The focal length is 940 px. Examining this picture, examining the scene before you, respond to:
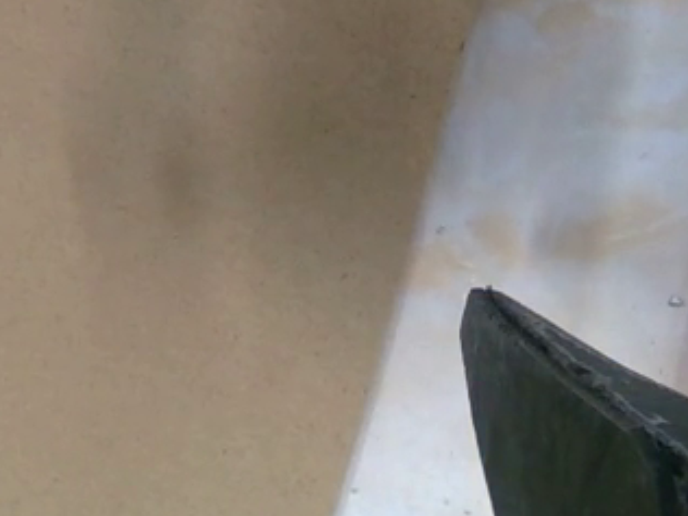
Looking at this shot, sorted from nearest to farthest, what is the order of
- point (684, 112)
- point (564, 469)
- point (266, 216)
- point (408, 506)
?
point (564, 469), point (684, 112), point (266, 216), point (408, 506)

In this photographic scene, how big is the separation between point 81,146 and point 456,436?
3.60 inches

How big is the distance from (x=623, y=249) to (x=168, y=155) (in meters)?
0.082

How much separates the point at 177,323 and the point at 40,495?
68 millimetres

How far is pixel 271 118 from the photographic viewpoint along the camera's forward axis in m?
0.167

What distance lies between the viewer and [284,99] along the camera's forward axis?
0.165 metres

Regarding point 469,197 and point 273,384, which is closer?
point 469,197

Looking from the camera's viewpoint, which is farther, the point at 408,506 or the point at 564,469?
the point at 408,506

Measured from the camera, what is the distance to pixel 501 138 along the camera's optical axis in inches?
6.23

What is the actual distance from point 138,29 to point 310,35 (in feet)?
0.106

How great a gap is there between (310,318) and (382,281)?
17 millimetres

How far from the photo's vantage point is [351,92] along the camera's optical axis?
0.161 m

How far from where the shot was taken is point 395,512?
19.9cm

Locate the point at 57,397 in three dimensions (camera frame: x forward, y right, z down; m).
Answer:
(0.210, -0.065, 0.031)

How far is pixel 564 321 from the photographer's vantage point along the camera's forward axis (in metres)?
0.170

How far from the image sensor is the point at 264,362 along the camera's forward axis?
191mm

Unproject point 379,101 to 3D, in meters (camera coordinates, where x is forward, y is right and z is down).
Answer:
(0.160, 0.006, -0.027)

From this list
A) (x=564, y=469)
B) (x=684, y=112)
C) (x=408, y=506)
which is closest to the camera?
(x=564, y=469)

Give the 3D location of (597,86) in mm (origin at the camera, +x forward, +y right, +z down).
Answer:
(151, 39, -27)

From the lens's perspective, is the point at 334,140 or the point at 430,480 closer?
the point at 334,140

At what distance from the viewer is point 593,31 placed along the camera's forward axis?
147 mm

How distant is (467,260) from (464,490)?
50 mm

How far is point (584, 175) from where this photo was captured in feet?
0.518
